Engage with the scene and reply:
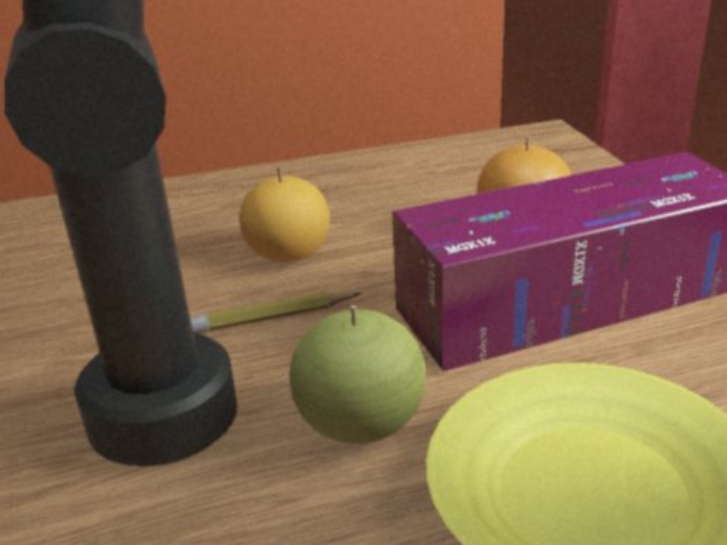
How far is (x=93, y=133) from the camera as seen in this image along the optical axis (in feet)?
1.102

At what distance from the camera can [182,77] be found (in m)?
0.842

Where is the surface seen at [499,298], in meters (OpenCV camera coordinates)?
(0.074, 0.014, 0.457)

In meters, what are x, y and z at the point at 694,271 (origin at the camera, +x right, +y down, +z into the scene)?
(0.202, -0.001, 0.501)

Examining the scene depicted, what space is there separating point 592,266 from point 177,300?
8.89 inches

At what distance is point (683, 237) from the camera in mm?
484

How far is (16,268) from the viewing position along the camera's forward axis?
59.5 cm

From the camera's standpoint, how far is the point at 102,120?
13.17 inches

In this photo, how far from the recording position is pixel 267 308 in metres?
0.519

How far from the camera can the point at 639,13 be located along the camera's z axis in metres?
2.528

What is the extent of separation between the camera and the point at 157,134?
13.49 inches

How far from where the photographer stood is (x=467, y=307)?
452 millimetres

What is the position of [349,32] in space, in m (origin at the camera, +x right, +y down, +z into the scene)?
(-0.013, -0.243, 0.866)
